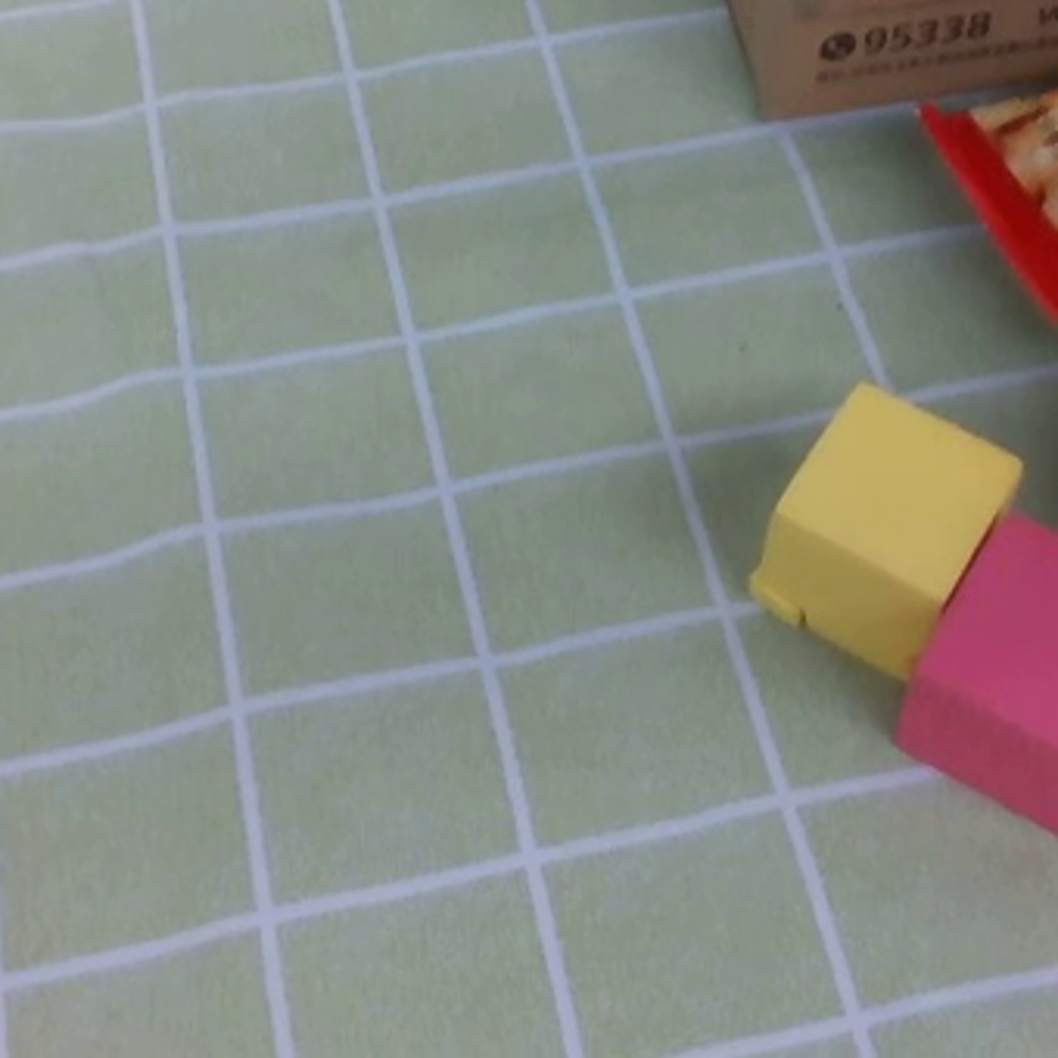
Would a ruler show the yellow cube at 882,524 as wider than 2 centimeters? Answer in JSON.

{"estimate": true}

